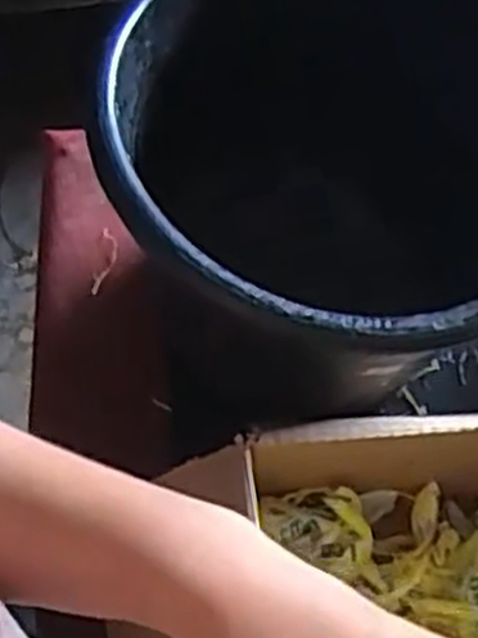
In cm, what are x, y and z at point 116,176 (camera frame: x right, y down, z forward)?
(-6.3, -7.3, 47.1)

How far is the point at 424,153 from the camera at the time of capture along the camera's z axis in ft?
2.279

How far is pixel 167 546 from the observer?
277 mm

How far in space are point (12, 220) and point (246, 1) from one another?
98.2cm

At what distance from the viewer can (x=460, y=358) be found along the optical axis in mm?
688

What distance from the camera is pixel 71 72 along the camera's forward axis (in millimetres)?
1476

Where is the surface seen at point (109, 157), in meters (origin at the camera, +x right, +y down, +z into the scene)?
(-0.066, -0.083, 0.470)

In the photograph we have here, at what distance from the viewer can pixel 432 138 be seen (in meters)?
0.685

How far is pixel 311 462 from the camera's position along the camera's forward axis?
533 mm

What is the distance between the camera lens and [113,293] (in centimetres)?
68.0

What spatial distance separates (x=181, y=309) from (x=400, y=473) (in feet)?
0.613

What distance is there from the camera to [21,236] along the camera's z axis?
4.899 ft

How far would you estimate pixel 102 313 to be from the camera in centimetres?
67.1

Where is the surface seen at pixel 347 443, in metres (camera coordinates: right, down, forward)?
(0.057, 0.066, 0.519)
